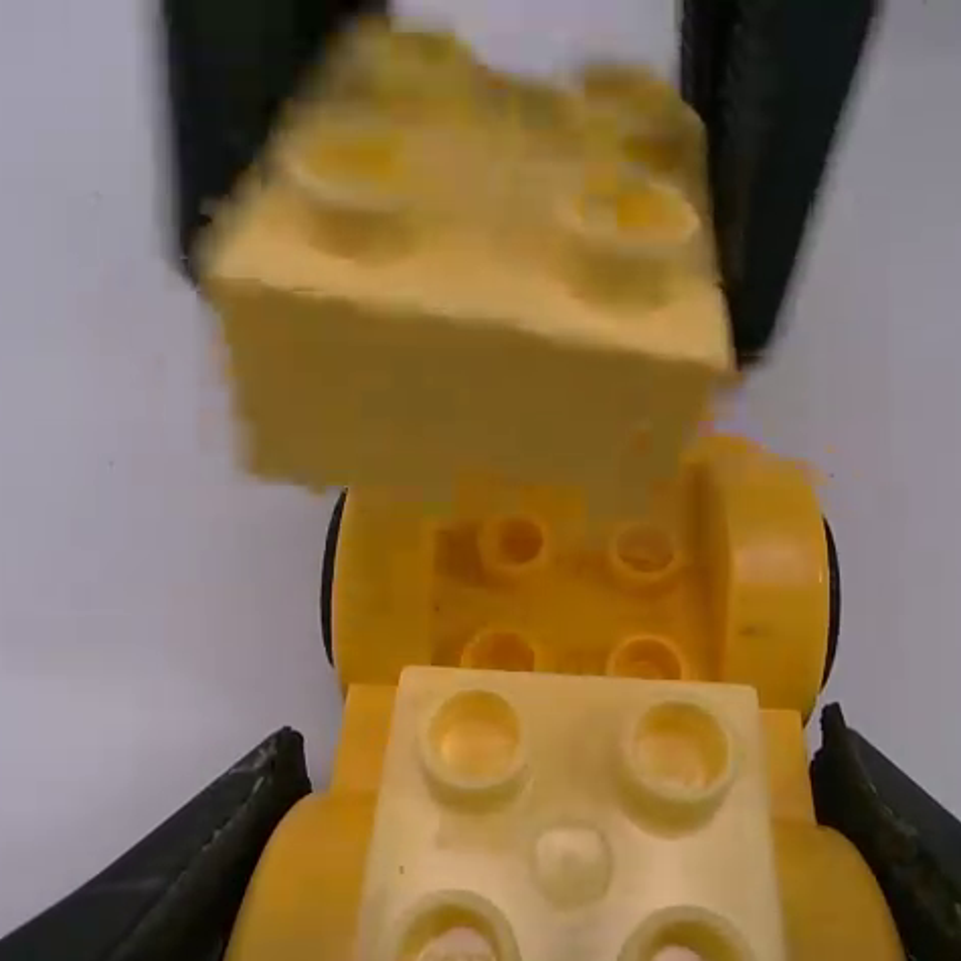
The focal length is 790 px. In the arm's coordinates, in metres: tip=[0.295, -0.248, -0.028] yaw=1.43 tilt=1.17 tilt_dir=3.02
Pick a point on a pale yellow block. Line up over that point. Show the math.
Pale yellow block: at (571, 864)
Going straight down, the gripper lands at: (541, 779)
Error right in the picture ≈ 0.004 m
Error up in the picture ≈ -0.018 m
Picture right, in the arm's axes = (cos(yaw), sin(yaw)) = (cos(1.43), sin(1.43)) = (0.140, 0.990)
Picture up, in the arm's axes = (-sin(yaw), cos(yaw)) = (-0.990, 0.140)
Move = error right × picture right + error up × picture up = 0.004 × (0.140, 0.990) + (-0.018) × (-0.990, 0.140) = (0.018, 0.001) m
Target = tip + move = (0.295, -0.248) + (0.018, 0.001) = (0.313, -0.247) m
Length of the move = √(0.018² + 0.001²) = 0.018 m
Lined up before moving (within 0.02 m)? 0.018 < 0.02, so yes
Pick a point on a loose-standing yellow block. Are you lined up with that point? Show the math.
Loose-standing yellow block: at (462, 387)
Going straight down, the gripper lands at: (541, 779)
Error right in the picture ≈ -0.003 m
Error up in the picture ≈ 0.006 m
Picture right, in the arm's axes = (cos(yaw), sin(yaw)) = (cos(1.43), sin(1.43)) = (0.140, 0.990)
Picture up, in the arm's axes = (-sin(yaw), cos(yaw)) = (-0.990, 0.140)
Move = error right × picture right + error up × picture up = -0.003 × (0.140, 0.990) + 0.006 × (-0.990, 0.140) = (-0.006, -0.002) m
Target = tip + move = (0.295, -0.248) + (-0.006, -0.002) = (0.289, -0.250) m
Length of the move = √((-0.006)² + (-0.002)²) = 0.006 m
Lined up (within 0.02 m)? 0.006 < 0.02, so yes
